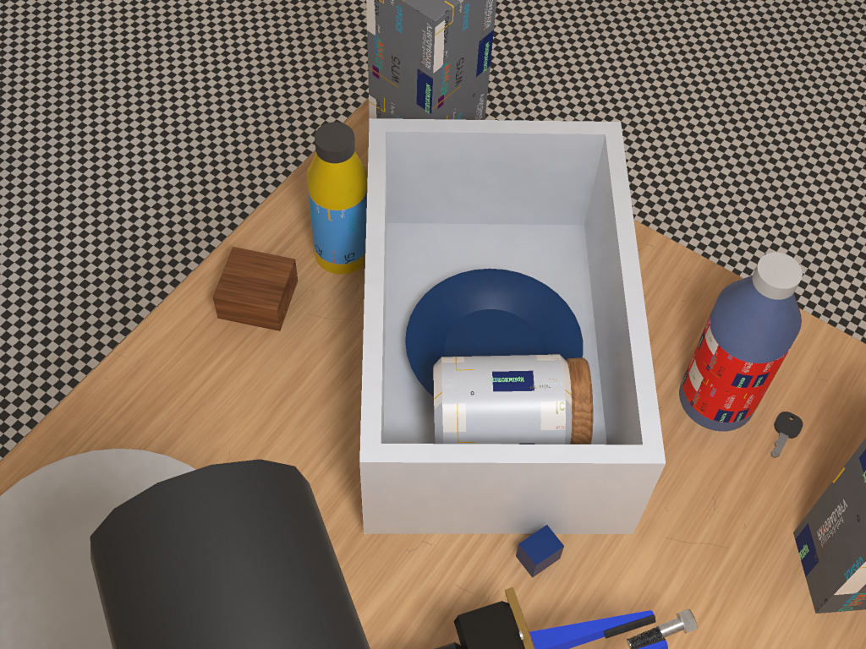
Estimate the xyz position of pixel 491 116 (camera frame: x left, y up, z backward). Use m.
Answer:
(-0.116, 0.413, -2.258)

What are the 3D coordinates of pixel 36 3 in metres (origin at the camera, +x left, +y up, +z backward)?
(0.831, 0.673, -2.392)

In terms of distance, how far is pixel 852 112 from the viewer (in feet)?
7.519

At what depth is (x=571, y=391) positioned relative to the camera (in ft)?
2.651

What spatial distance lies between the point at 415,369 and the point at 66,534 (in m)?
0.286

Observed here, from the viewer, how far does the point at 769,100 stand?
2.303 metres

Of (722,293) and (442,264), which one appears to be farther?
(442,264)

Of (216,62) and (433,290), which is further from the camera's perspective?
(216,62)

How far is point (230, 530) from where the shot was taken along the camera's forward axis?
0.390 meters

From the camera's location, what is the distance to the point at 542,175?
94.2cm

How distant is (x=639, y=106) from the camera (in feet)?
7.496

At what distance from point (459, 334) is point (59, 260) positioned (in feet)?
4.304

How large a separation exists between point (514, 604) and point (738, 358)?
24.7 cm

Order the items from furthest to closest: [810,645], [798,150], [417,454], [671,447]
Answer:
[798,150] > [671,447] > [810,645] > [417,454]

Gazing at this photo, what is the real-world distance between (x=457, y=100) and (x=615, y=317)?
231 millimetres

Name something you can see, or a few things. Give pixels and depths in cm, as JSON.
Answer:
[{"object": "bolt", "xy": [665, 629], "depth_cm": 67.7}, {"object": "bottle", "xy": [337, 200], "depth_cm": 88.3}]

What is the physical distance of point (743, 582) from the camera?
0.830 metres

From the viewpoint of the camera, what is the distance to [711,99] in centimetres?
230.1
